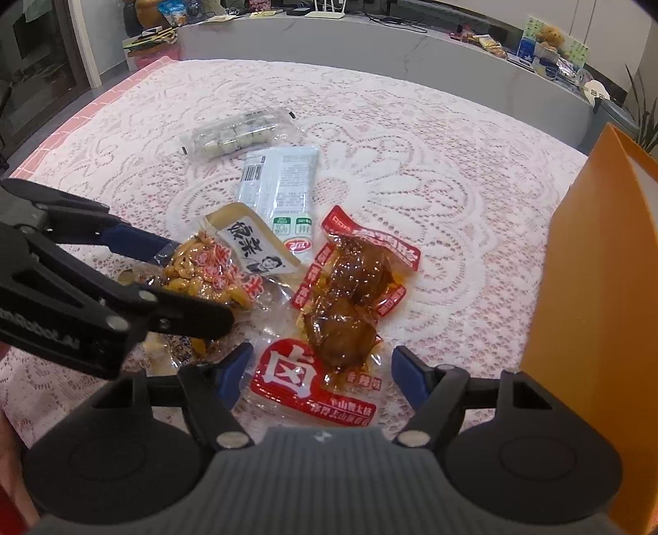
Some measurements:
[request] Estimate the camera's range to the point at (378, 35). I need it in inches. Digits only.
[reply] 44.1
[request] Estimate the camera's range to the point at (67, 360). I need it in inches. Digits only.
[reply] 2.5
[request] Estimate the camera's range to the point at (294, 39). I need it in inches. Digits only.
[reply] 49.6
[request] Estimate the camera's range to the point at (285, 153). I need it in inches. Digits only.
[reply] 9.5
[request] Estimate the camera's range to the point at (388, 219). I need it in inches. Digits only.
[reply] 8.5
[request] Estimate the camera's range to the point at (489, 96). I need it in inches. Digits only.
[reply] 45.4
